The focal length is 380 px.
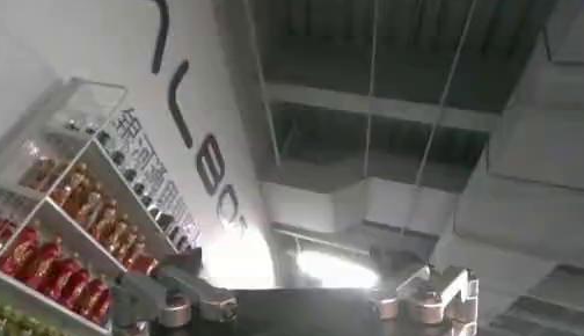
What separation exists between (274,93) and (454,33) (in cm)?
167.4

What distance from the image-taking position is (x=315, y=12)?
3.58 m

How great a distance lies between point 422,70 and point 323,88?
867 millimetres

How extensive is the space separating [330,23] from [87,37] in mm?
2410

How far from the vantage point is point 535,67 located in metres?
2.25

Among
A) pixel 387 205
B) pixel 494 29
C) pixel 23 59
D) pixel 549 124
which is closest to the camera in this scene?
pixel 23 59

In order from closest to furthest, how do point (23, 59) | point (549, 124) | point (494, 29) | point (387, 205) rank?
point (23, 59) → point (549, 124) → point (494, 29) → point (387, 205)

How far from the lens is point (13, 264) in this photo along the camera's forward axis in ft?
4.63

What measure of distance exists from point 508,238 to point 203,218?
2.73 metres

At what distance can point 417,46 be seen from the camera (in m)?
3.51

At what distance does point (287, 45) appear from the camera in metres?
3.90

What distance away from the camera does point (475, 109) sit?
3.00 meters

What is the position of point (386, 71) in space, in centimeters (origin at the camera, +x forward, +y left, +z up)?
(342.2, -84.0, 86.6)

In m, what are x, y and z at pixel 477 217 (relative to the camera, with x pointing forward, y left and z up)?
(3.354, -1.601, -0.424)

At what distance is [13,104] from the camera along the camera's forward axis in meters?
1.52

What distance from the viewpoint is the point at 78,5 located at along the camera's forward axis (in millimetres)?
1709

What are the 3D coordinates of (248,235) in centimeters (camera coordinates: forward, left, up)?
(483.6, 56.3, -86.5)

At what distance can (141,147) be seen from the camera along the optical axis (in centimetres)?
241.2

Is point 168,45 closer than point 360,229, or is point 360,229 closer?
point 168,45

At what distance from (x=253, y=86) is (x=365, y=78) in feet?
3.79

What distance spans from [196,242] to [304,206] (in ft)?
6.05

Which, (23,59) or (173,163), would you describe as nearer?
(23,59)
